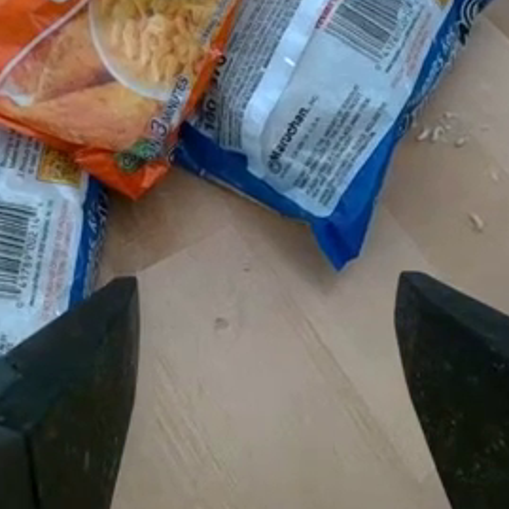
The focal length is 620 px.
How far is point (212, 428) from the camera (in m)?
0.18
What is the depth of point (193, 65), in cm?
20.5
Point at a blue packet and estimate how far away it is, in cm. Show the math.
Position in the image: (366, 0)
Edge pixels: (237, 20), (413, 116)
Span in the image = sqrt((413 - 237)^2 + (116 - 20)^2) = 200 px
Actual span ≈ 7.1 cm
Depth = focal length * actual span / span in the image = 620 * 7.1 / 200 = 22.0 cm
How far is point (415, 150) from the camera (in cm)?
22.9
